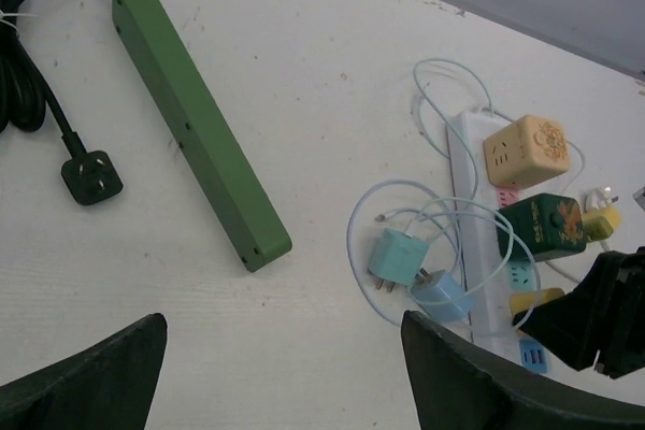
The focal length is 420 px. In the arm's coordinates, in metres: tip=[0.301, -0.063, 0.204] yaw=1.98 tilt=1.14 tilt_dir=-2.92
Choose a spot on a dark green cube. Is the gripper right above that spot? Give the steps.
Dark green cube: at (545, 221)
Where the gripper would land: (200, 339)
Offset right in the picture ≈ 0.304 m
Offset up in the picture ≈ 0.110 m
Picture right, in the arm's axes = (cos(yaw), sin(yaw)) = (cos(1.98), sin(1.98)) = (-0.398, 0.917)
Picture up, in the arm's axes = (-sin(yaw), cos(yaw)) = (-0.917, -0.398)
Move = offset right × picture right + offset up × picture up = 0.304 × (-0.398, 0.917) + 0.110 × (-0.917, -0.398) = (-0.222, 0.235) m
New position = tip + move = (0.301, -0.063) + (-0.222, 0.235) = (0.079, 0.172) m
Distance to move = √((-0.222)² + 0.235²) = 0.323 m
Lined up (within 0.02 m)? 0.323 ≥ 0.02, so no
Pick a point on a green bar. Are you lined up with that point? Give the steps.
Green bar: at (228, 180)
Where the gripper would land: (200, 339)
Offset right in the picture ≈ 0.004 m
Offset up in the picture ≈ 0.109 m
Picture right, in the arm's axes = (cos(yaw), sin(yaw)) = (cos(1.98), sin(1.98)) = (-0.398, 0.917)
Picture up, in the arm's axes = (-sin(yaw), cos(yaw)) = (-0.917, -0.398)
Move = offset right × picture right + offset up × picture up = 0.004 × (-0.398, 0.917) + 0.109 × (-0.917, -0.398) = (-0.102, -0.040) m
New position = tip + move = (0.301, -0.063) + (-0.102, -0.040) = (0.199, -0.103) m
Distance to move = √((-0.102)² + (-0.040)²) = 0.110 m
Lined up (within 0.02 m)? 0.110 ≥ 0.02, so no
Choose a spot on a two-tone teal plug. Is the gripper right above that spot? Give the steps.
Two-tone teal plug: at (398, 257)
Where the gripper would land: (200, 339)
Offset right in the picture ≈ 0.167 m
Offset up in the picture ≈ 0.075 m
Picture right, in the arm's axes = (cos(yaw), sin(yaw)) = (cos(1.98), sin(1.98)) = (-0.398, 0.917)
Picture up, in the arm's axes = (-sin(yaw), cos(yaw)) = (-0.917, -0.398)
Move = offset right × picture right + offset up × picture up = 0.167 × (-0.398, 0.917) + 0.075 × (-0.917, -0.398) = (-0.135, 0.123) m
New position = tip + move = (0.301, -0.063) + (-0.135, 0.123) = (0.166, 0.060) m
Distance to move = √((-0.135)² + 0.123²) = 0.183 m
Lined up (within 0.02 m)? 0.183 ≥ 0.02, so no
